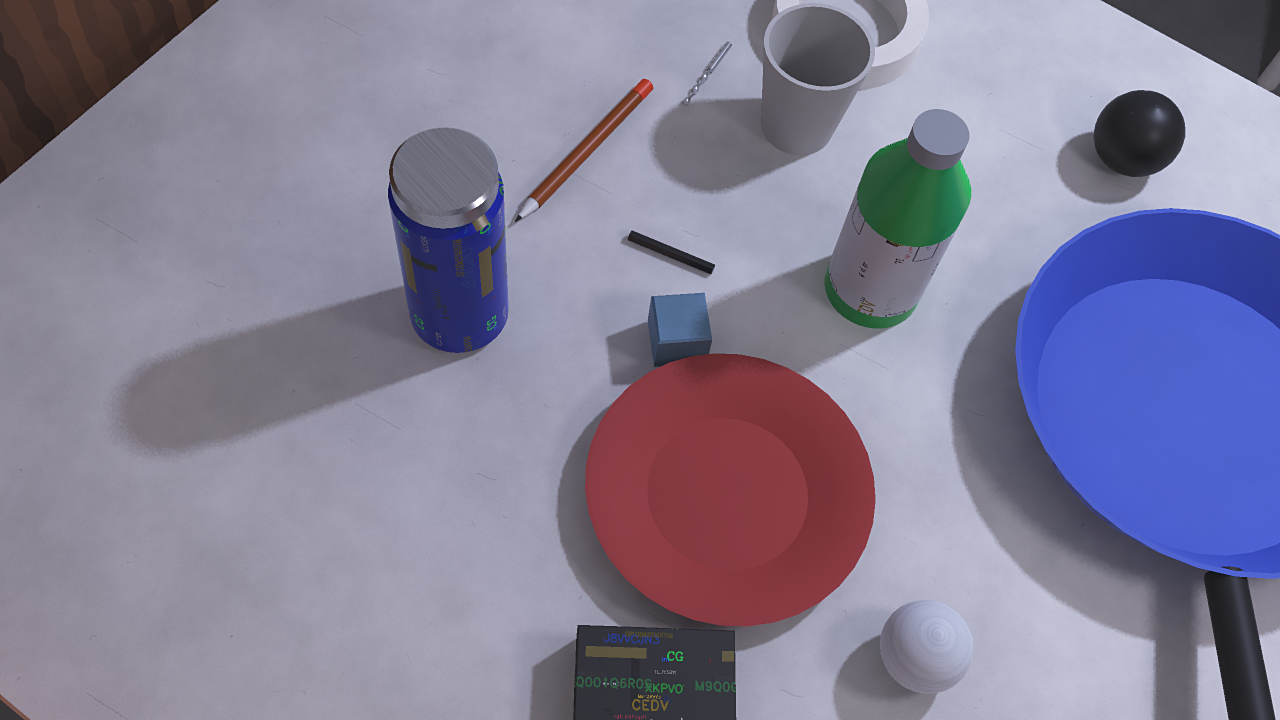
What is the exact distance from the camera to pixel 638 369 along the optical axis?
790 mm

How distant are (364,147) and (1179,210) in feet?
1.71

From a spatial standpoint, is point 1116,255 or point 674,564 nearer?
point 674,564

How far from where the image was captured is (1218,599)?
0.70 meters

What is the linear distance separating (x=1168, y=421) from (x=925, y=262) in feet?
0.62

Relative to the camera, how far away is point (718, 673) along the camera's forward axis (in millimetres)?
681

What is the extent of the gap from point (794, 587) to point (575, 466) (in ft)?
0.47

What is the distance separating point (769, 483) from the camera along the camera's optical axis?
75.7cm

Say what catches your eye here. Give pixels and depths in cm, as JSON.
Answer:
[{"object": "ball", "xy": [1139, 133], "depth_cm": 83.7}]

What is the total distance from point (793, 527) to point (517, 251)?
245mm

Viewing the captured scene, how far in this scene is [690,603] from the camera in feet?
2.33

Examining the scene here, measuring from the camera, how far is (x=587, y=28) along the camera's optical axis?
0.91m

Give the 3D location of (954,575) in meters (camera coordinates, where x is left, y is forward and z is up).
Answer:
(-0.179, 0.744, -0.123)

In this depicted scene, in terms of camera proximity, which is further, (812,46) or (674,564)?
(812,46)

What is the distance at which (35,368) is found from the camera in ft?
2.50

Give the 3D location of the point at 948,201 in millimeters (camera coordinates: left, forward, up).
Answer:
(-167, 709, 86)

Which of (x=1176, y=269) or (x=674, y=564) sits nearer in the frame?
(x=674, y=564)

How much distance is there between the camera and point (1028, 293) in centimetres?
78.1
